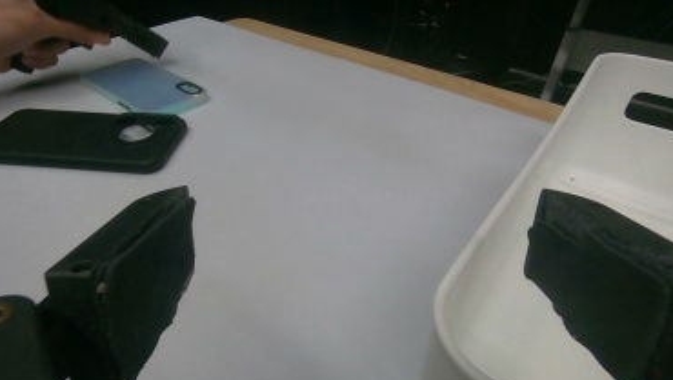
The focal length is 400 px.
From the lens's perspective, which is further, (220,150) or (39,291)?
(220,150)

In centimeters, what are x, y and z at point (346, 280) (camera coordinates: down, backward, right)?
(5.3, -23.1, 0.5)

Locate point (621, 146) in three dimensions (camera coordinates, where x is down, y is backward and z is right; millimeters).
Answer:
(-32, -295, 207)

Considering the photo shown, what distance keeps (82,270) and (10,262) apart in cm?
23.0

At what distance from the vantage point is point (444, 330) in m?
0.100

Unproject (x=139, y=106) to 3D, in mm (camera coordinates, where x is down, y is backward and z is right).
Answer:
(-83, -379, -195)

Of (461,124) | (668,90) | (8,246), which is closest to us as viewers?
(8,246)

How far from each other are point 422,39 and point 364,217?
1.708 meters

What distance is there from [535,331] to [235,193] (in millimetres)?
207

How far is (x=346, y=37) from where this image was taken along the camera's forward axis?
1.600m

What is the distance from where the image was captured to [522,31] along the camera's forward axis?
153.7 centimetres

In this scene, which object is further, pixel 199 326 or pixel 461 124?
pixel 461 124

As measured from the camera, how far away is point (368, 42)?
1585 mm

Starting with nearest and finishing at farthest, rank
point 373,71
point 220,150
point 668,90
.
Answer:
point 668,90 → point 220,150 → point 373,71

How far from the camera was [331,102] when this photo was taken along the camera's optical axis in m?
0.409

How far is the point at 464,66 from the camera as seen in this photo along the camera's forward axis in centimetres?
209.2

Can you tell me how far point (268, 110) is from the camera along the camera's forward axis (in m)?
0.392

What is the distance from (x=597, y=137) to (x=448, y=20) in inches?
71.23

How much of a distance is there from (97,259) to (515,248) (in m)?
0.236

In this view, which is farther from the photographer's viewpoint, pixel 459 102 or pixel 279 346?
pixel 459 102

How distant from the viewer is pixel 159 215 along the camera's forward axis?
77 mm

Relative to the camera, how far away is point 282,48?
1.737 ft

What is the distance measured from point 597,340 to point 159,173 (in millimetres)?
298
